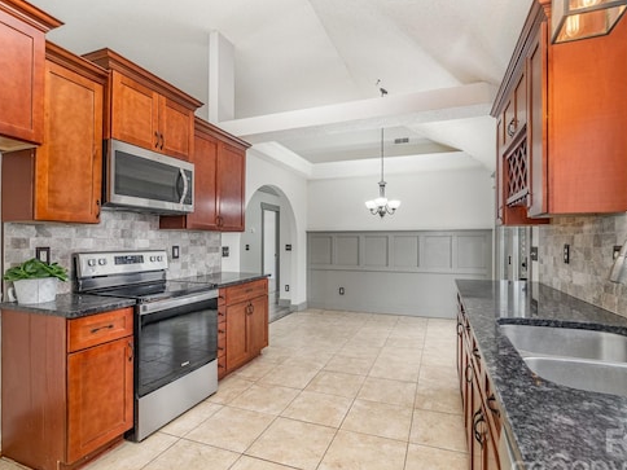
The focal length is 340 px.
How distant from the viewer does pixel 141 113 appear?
8.54ft

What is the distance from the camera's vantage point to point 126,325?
7.30 ft

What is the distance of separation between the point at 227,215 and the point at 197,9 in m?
1.85

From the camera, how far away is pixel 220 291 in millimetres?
3125

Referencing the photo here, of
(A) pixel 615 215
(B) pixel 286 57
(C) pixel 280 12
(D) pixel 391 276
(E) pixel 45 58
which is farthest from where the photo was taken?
(D) pixel 391 276

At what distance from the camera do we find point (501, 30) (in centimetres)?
212

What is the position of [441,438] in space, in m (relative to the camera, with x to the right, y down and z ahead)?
(0.84, 1.33, 2.25)

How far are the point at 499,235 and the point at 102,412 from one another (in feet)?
17.5

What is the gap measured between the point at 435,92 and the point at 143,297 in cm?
286

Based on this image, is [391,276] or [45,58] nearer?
[45,58]

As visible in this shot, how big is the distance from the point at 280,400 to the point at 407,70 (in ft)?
10.6

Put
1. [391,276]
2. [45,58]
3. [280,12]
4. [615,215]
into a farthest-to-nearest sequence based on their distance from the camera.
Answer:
1. [391,276]
2. [280,12]
3. [45,58]
4. [615,215]

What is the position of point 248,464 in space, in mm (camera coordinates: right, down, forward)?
(-374, 1328, 2034)

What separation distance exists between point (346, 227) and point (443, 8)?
4505mm

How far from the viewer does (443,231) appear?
5744mm

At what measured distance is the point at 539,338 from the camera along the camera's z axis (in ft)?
5.45

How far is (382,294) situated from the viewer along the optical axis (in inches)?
240

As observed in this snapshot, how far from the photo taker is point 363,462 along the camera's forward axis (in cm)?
203

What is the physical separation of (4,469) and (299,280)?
461 cm

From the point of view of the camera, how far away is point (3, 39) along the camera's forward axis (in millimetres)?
1775

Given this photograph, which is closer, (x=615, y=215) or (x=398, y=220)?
(x=615, y=215)

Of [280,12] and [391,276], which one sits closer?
[280,12]

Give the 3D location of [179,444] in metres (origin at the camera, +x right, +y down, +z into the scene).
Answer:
(-0.85, 1.33, 2.24)
